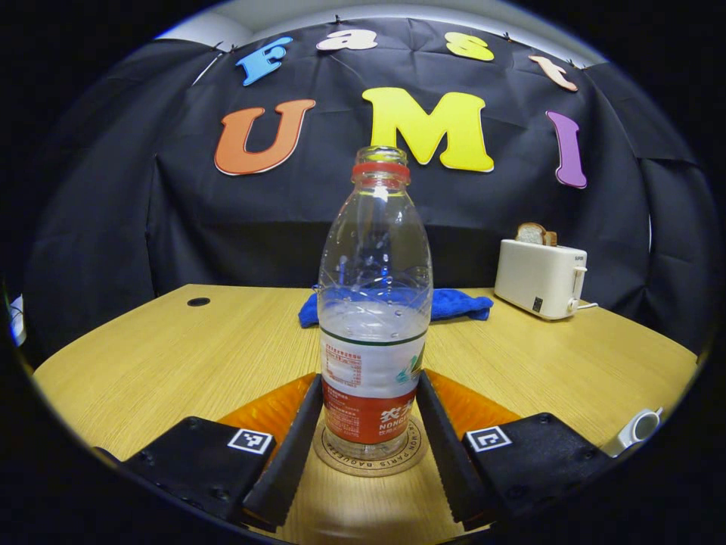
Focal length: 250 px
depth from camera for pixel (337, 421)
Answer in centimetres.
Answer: The camera is 11.2 centimetres from pixel (337, 421).
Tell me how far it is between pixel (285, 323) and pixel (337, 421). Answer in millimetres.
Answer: Just about 260 millimetres.
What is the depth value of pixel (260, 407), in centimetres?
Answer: 9.4 centimetres.
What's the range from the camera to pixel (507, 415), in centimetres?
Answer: I'd say 7.6 centimetres.
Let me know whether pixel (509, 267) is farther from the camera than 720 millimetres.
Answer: Nope.
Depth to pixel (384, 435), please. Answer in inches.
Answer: Its depth is about 4.2 inches.
